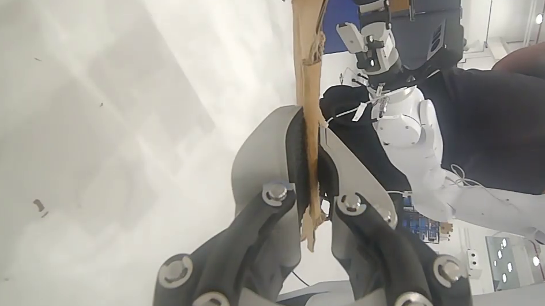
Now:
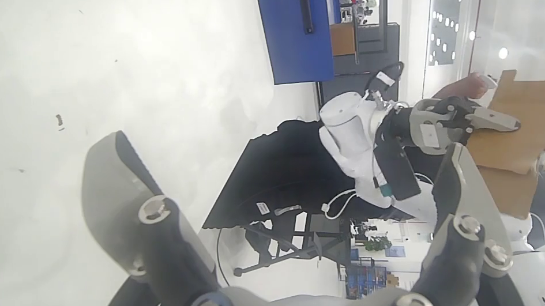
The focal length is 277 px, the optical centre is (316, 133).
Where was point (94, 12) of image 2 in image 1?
[56, 57]
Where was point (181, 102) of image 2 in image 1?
[199, 125]
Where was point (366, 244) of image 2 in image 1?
hidden
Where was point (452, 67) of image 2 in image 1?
out of view
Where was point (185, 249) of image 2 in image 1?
on the gripper
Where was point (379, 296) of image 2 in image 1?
on the gripper
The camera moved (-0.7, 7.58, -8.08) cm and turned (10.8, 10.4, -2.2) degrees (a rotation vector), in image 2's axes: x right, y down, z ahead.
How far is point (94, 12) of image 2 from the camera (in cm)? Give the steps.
In image 1: (56, 57)
Lens distortion: too large to triangulate
Depth ≈ 22.3 cm
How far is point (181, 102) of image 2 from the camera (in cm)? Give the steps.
In image 1: (199, 125)
Lens distortion: small
Corrected for the turn = (199, 125) rotated by (-10.8, -10.4, 2.2) degrees = (132, 174)
Parallax in y = 174 - 102 = 72 px
Pixels from centre = 174 - 133 = 41 px
Depth = (focal length * move down - pixels from centre * move ahead) / parallax = (277 * 7.58 - 41 * (-8.08)) / 72 = (2099.66 - (-331.28)) / 72 = 2430.94 / 72 = 33.8 cm
